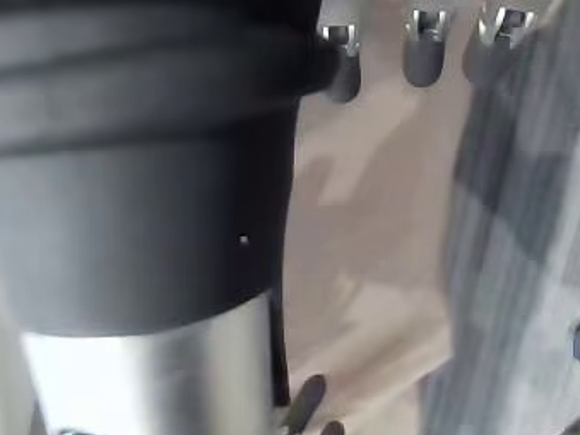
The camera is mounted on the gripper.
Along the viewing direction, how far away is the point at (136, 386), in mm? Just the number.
67
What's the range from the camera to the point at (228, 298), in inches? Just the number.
2.6
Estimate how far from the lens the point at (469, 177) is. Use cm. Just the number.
62.9
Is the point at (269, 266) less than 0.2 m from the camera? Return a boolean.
true
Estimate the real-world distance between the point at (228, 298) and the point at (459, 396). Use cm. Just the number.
67.6
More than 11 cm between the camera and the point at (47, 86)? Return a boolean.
false
